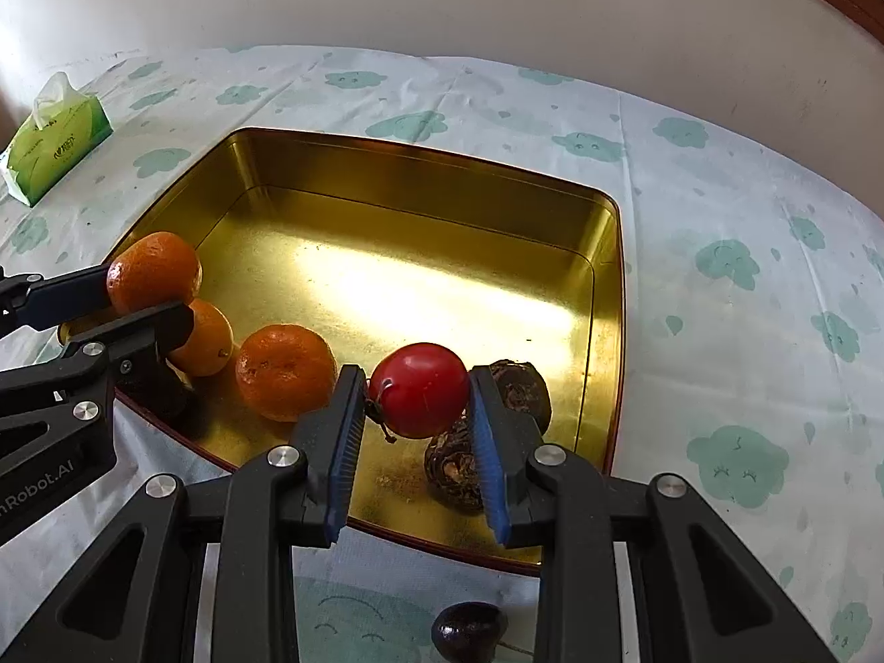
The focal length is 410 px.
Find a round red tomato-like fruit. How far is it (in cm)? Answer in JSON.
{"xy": [418, 387], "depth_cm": 10.6}
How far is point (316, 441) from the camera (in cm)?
8.3
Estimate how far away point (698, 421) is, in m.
0.161
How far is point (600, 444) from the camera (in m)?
0.125
